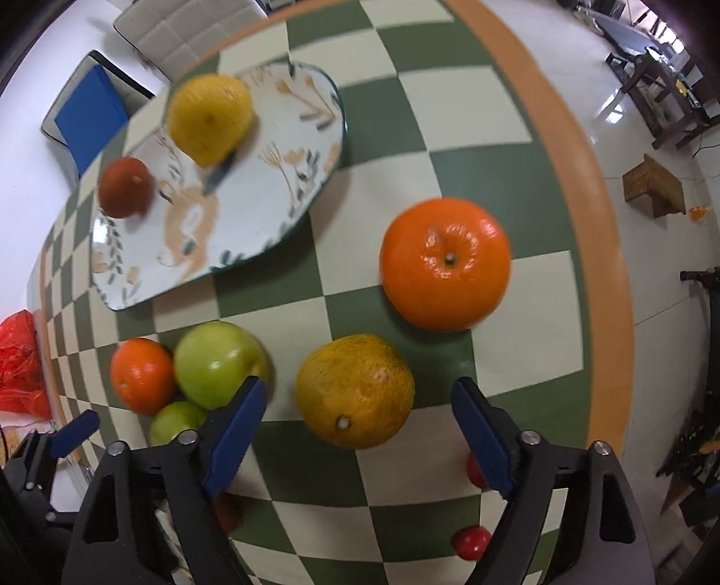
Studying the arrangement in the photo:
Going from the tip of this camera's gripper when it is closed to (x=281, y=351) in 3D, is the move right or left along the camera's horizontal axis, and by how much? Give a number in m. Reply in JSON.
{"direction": "left", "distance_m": 0.050}

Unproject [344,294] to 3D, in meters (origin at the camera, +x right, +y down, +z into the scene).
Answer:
(-0.008, -0.007, 0.161)

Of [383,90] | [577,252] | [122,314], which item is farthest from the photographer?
[122,314]

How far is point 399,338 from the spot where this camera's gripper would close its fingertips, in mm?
39

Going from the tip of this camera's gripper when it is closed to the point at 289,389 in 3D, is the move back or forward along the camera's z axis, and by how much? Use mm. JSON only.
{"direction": "forward", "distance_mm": 41}

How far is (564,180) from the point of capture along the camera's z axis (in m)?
0.13

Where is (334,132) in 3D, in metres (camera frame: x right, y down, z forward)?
(-0.013, -0.097, 0.134)

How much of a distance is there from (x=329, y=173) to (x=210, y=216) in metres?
0.10

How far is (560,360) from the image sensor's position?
135mm

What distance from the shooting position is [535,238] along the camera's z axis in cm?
13.7

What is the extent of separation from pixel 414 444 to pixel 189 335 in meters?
0.15

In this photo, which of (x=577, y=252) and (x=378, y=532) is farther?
(x=378, y=532)

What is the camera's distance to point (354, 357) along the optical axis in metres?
0.12

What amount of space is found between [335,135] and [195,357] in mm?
146

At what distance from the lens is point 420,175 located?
0.493 feet

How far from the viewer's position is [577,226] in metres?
0.13

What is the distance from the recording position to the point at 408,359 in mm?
155

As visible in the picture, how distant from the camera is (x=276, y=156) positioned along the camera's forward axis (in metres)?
0.16

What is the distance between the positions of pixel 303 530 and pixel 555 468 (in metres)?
0.21

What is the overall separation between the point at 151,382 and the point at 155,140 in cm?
21.1

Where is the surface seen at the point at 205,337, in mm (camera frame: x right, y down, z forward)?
(-84, 17, 137)

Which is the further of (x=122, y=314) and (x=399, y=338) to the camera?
(x=122, y=314)

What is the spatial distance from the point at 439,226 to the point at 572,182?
12.0cm

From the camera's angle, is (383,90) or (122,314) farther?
(122,314)

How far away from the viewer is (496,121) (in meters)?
0.14

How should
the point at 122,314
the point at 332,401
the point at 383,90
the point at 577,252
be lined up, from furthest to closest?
the point at 122,314 → the point at 383,90 → the point at 577,252 → the point at 332,401

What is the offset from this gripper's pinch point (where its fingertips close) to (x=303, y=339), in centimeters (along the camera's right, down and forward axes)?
(-3.4, -1.6, 3.8)
